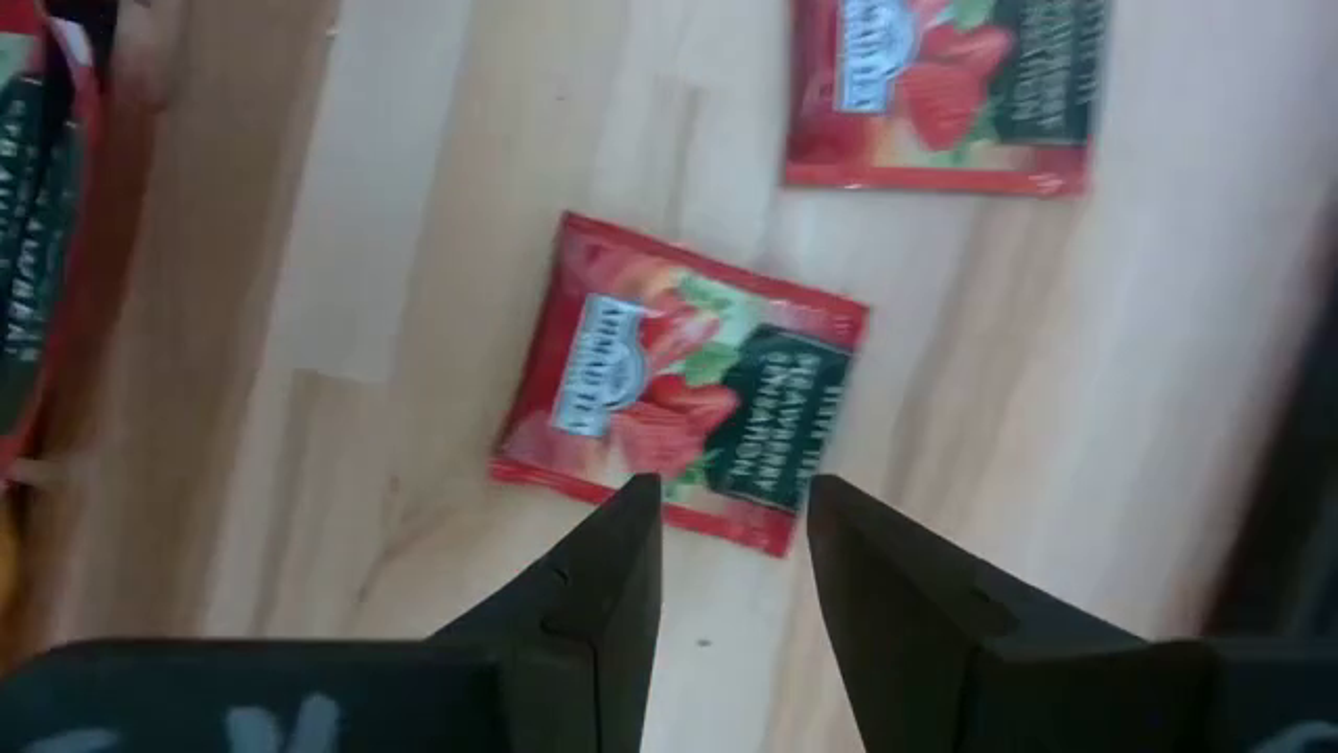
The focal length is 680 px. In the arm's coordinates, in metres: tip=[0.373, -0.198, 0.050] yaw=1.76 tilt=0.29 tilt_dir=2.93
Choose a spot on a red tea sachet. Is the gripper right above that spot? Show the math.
Red tea sachet: at (680, 415)
Where the gripper would land: (690, 438)
Offset right in the image: about -0.002 m
Offset up in the image: about 0.005 m
Image right, in the arm's axes = (cos(yaw), sin(yaw)) = (cos(1.76), sin(1.76)) = (-0.188, 0.982)
Image up, in the arm's axes = (-sin(yaw), cos(yaw)) = (-0.982, -0.188)
Move = offset right * image right + offset up * image up = -0.002 * (-0.188, 0.982) + 0.005 * (-0.982, -0.188) = (-0.005, -0.003) m
Target = tip + move = (0.373, -0.198) + (-0.005, -0.003) = (0.368, -0.201) m
Length of the move = sqrt((-0.005)^2 + (-0.003)^2) = 0.006 m
Lined up (within 0.02 m)? 0.006 < 0.02, so yes
